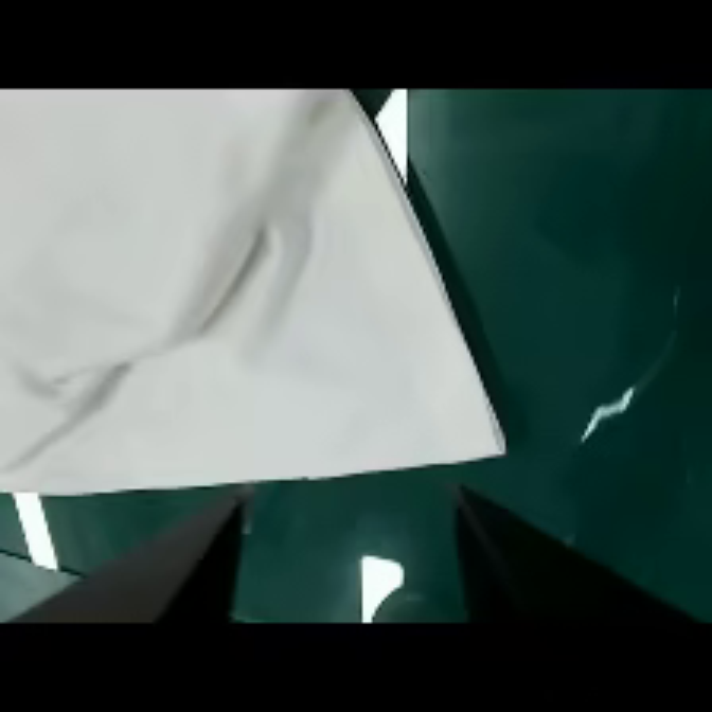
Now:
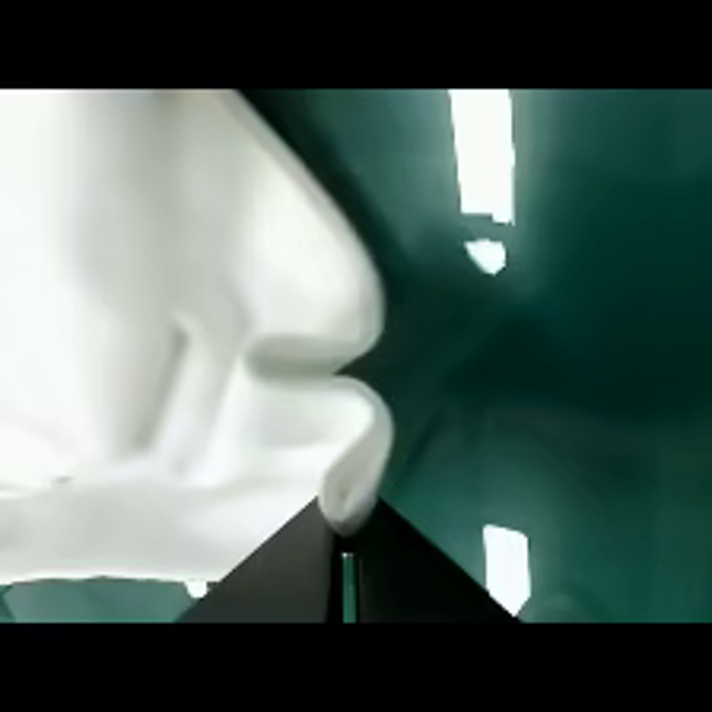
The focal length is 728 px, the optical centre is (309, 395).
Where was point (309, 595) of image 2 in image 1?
on the gripper
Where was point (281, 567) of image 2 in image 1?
on the gripper
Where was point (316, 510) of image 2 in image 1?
on the gripper
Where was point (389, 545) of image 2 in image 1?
on the gripper
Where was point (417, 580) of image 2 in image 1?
on the gripper
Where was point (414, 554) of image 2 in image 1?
on the gripper
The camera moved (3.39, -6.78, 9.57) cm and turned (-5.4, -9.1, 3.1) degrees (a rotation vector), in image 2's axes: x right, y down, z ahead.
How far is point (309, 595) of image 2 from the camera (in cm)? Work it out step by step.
Same point in image 1: it moves with the camera, so can't triangulate
Estimated depth: about 11.3 cm
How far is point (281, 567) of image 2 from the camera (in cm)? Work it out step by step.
Same point in image 1: it moves with the camera, so can't triangulate
Estimated depth: about 12.1 cm
